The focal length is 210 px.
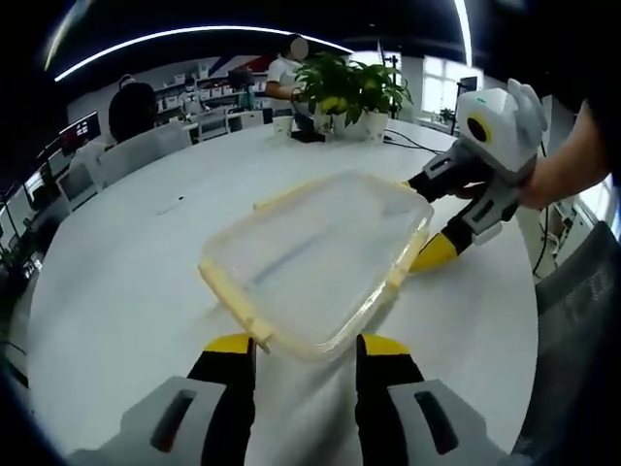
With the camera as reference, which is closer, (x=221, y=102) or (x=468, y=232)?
(x=468, y=232)

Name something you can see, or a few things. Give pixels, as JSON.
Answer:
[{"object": "round white table", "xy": [116, 291]}, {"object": "clear plastic food container", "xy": [310, 256]}]

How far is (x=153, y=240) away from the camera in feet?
0.80

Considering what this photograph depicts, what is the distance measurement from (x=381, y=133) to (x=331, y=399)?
2.264 ft

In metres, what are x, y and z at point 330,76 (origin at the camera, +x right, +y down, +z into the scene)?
(0.072, -0.505, 0.480)

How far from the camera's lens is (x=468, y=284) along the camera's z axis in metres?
0.17

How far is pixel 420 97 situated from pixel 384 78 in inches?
202.57

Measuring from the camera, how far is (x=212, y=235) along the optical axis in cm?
24.7

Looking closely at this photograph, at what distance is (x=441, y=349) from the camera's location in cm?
12.5

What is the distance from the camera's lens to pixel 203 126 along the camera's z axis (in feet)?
7.67

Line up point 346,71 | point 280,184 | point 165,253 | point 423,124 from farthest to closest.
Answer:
point 423,124 → point 346,71 → point 280,184 → point 165,253

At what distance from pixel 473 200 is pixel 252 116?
10.917ft

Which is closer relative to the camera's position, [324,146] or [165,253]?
[165,253]

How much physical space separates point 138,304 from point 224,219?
16.5 centimetres

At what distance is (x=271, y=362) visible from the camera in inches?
5.11

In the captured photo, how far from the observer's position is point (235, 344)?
90 mm

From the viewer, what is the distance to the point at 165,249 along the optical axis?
0.23 m

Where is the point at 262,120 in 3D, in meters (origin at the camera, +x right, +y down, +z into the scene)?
(-0.714, -1.917, 2.848)
